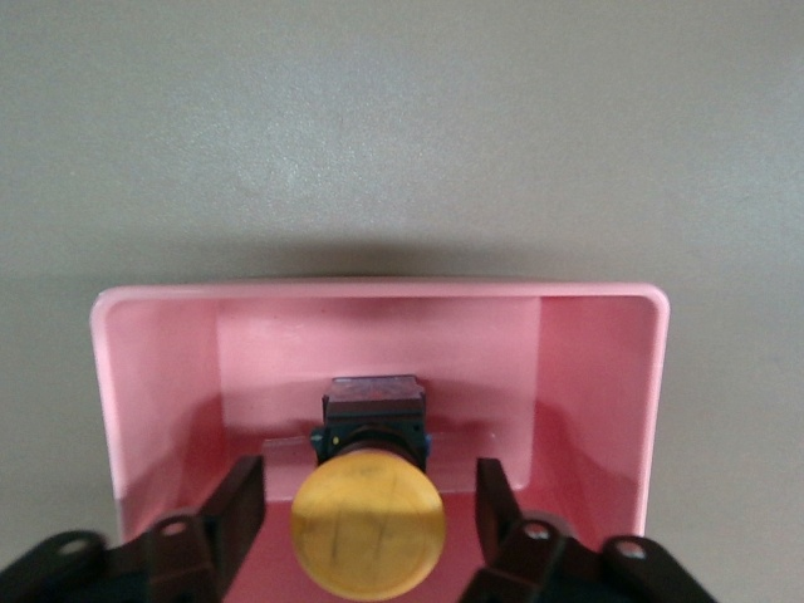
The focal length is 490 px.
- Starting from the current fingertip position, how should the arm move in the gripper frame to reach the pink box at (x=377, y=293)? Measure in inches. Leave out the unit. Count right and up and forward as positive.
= (0.1, 2.6, -1.0)
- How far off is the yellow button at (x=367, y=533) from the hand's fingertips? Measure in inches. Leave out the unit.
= 1.9
